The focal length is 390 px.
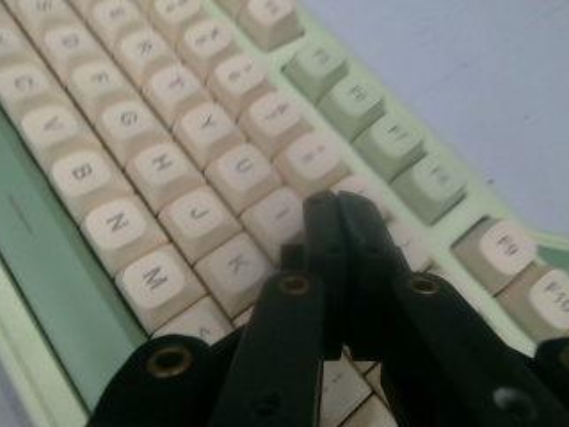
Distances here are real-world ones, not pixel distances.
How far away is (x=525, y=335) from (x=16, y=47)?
0.178m

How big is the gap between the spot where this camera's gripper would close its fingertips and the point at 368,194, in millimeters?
16

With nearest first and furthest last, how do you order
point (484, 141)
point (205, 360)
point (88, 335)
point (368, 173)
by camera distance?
point (205, 360) < point (88, 335) < point (368, 173) < point (484, 141)

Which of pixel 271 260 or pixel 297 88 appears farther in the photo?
pixel 297 88

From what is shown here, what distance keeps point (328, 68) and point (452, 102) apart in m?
0.090

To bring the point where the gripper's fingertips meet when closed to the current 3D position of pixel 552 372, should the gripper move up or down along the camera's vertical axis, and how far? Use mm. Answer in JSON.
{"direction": "down", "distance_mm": 17}

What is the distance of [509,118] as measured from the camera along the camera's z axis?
189 millimetres

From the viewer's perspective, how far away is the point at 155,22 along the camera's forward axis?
0.456 ft

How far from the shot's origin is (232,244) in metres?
0.106

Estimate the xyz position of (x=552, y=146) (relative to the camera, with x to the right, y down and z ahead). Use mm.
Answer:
(133, -33, 185)

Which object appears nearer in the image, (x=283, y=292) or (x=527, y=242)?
(x=283, y=292)

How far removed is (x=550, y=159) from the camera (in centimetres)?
18.1

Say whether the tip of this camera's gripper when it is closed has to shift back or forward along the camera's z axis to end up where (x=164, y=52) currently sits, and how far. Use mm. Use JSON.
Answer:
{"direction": "forward", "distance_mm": 19}

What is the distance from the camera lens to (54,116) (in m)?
0.117

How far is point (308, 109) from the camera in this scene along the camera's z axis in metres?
0.131

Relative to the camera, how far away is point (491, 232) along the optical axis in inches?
4.35

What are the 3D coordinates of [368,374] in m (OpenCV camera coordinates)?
(0.019, 0.035, 0.083)

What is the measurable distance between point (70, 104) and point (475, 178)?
0.440ft

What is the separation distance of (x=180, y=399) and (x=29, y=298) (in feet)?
0.219

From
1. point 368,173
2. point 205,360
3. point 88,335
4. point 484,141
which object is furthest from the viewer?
point 484,141

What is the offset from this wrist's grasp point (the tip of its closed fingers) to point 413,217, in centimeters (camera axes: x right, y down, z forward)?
(2.6, -0.5, 0.7)

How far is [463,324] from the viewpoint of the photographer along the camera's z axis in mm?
60

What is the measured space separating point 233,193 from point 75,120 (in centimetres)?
5.3

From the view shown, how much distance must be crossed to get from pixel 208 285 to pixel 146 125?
53mm

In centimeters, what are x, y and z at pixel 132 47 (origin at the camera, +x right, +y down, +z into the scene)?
(-5.1, -5.6, 13.2)

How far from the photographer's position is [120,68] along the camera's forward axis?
0.133 meters

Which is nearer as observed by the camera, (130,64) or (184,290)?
(184,290)
